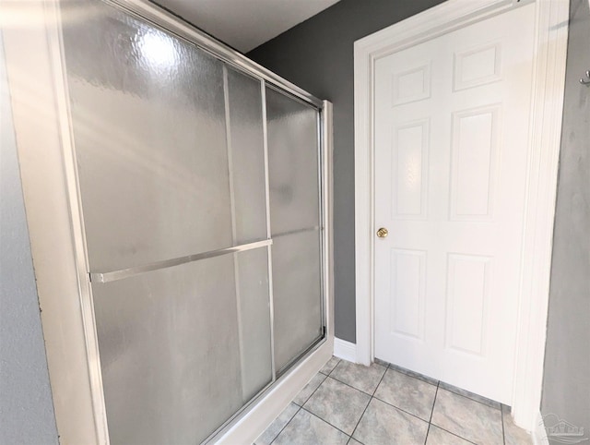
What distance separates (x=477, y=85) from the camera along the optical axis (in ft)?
4.26

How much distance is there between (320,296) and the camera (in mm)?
1821

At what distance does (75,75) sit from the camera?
27.2 inches

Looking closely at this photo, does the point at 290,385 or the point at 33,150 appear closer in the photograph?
the point at 33,150

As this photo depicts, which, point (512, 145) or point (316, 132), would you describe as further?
point (316, 132)

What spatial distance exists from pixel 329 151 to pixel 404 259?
870mm

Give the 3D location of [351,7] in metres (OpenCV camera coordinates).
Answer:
(0.36, -1.34, 1.57)

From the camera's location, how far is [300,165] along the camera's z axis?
160 cm

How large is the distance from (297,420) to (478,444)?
0.85m

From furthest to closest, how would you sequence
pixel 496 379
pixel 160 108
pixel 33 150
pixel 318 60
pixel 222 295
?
pixel 318 60 → pixel 496 379 → pixel 222 295 → pixel 160 108 → pixel 33 150

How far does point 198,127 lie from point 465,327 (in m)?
1.75

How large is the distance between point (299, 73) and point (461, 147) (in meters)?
1.22

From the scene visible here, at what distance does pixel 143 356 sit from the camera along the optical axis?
88 cm

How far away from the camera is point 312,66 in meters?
1.79

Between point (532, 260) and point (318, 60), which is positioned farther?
point (318, 60)

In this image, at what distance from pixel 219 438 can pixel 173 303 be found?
2.16 ft

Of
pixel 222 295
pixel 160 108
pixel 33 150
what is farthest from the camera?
pixel 222 295

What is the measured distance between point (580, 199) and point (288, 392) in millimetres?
1582

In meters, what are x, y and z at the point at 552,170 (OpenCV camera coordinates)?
(1.13, -0.23, 1.10)

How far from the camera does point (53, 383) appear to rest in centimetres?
66

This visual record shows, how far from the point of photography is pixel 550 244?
112 centimetres

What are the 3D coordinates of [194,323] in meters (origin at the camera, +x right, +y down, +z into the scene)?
(-0.41, 0.41, 1.02)

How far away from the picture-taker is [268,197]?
1.34 m
